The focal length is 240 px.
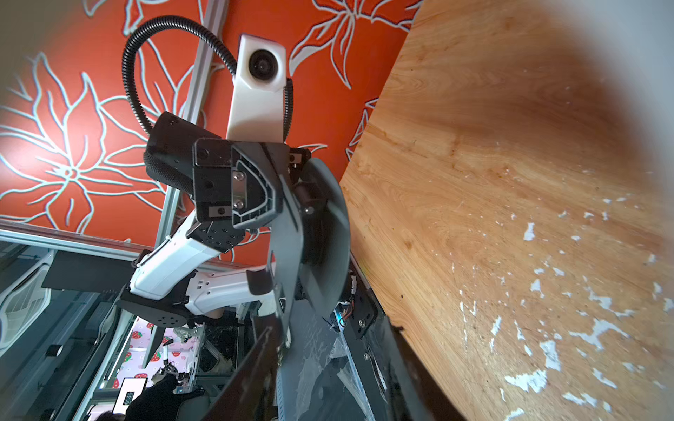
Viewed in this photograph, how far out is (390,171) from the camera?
51.4 cm

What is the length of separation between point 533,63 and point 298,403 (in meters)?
0.780

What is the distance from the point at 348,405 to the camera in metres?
0.438

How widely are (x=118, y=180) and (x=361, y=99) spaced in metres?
0.678

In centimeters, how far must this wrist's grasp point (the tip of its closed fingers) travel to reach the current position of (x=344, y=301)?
43.8

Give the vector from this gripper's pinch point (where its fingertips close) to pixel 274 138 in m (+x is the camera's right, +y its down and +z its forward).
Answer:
(-0.051, -0.108, 0.119)

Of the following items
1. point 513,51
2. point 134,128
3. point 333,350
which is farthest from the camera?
point 134,128

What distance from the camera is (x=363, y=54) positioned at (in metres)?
0.636

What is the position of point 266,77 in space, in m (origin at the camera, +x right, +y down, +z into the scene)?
(-0.051, -0.096, 0.189)

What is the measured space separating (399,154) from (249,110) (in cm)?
37.4

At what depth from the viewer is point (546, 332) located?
22.9cm

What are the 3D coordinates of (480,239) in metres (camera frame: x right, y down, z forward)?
(0.195, 0.041, 0.305)

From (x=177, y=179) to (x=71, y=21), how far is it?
52.2 cm

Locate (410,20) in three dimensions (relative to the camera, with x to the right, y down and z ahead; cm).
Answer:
(21.6, -46.3, 63.3)

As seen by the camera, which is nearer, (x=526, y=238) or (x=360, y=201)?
(x=526, y=238)

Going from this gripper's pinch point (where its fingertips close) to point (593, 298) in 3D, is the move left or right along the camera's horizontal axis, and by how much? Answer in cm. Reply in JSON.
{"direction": "right", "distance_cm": 23.2}

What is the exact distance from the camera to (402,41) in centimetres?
64.7

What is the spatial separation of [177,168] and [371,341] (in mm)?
401

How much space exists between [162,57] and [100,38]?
0.109m

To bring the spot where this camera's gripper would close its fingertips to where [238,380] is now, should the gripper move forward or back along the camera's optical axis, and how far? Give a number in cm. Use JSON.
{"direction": "back", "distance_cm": 2.7}

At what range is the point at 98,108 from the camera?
1.751ft

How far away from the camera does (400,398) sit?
3.07 inches

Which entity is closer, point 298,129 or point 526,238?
point 526,238

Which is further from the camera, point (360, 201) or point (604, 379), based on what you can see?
point (360, 201)

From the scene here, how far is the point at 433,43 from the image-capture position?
0.499m

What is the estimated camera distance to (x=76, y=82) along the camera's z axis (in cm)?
50.5

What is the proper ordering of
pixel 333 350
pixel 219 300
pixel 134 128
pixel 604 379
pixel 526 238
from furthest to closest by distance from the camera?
pixel 134 128
pixel 333 350
pixel 219 300
pixel 526 238
pixel 604 379
